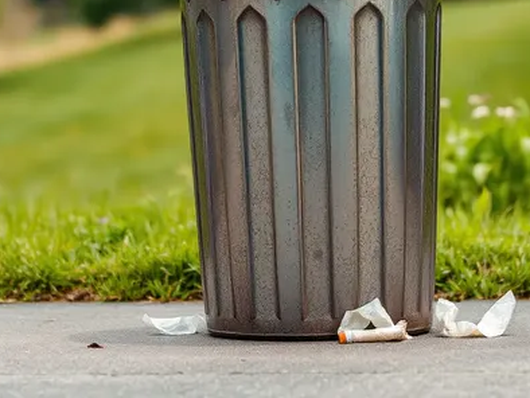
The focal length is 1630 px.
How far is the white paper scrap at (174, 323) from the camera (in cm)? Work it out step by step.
Opposite edges: (144, 323), (206, 323)
Physical size ~ 19.0 cm
Size in the image = 206 - 144 = 62 px
Depth = focal length * physical size / size in the image = 1630 * 19.0 / 62 = 499.5 cm
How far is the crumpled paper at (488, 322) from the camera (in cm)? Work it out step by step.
Opposite edges: (431, 321), (514, 312)
Physical size ~ 24.6 cm
Size in the image = sqrt((514 - 431)**2 + (321 - 312)**2) = 83 px
Depth = focal length * physical size / size in the image = 1630 * 24.6 / 83 = 483.1 cm
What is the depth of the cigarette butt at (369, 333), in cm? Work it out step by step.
Opposite edges: (338, 340), (407, 330)
Physical size ~ 19.9 cm
Size in the image = sqrt((407 - 338)**2 + (340 - 330)**2) = 70 px
Depth = focal length * physical size / size in the image = 1630 * 19.9 / 70 = 463.4 cm
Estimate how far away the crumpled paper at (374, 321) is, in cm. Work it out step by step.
Opposite edges: (338, 327), (407, 324)
Physical size ~ 19.6 cm
Size in the image = sqrt((407 - 338)**2 + (327 - 324)**2) = 69 px
Depth = focal length * physical size / size in the image = 1630 * 19.6 / 69 = 463.0 cm
